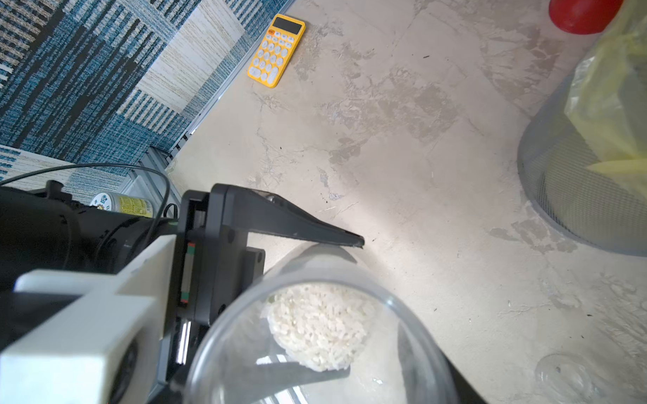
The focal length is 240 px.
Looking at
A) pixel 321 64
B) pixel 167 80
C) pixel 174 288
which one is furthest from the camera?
pixel 167 80

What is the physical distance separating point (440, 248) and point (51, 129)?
2.403 feet

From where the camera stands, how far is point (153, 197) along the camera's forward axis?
56.2cm

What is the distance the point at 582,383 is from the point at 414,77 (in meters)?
0.442

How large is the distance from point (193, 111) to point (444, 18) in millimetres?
592

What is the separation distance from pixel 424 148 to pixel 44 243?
1.376ft

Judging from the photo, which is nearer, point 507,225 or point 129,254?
point 129,254

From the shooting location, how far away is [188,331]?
0.429ft

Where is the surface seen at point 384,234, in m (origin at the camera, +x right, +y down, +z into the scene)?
(0.098, 0.048, 0.385)

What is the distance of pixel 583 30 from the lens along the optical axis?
1.123 ft

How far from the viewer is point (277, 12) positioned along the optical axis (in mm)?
593

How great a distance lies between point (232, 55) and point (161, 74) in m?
0.171

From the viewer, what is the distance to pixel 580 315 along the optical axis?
30.1cm

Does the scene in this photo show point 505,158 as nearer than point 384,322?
No

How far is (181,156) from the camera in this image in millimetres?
557

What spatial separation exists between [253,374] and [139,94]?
636 mm

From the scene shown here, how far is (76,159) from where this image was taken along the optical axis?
502 mm

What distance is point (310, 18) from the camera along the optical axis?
0.501 meters

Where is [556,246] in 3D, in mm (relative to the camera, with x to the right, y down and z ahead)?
(302, 54, 318)

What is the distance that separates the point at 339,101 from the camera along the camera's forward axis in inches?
17.65

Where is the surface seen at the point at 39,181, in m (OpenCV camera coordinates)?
(-0.591, -0.040, 0.476)

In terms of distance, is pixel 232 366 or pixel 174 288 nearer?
pixel 232 366

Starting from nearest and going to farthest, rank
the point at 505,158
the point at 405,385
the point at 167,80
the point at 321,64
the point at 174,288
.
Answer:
the point at 405,385
the point at 174,288
the point at 505,158
the point at 321,64
the point at 167,80
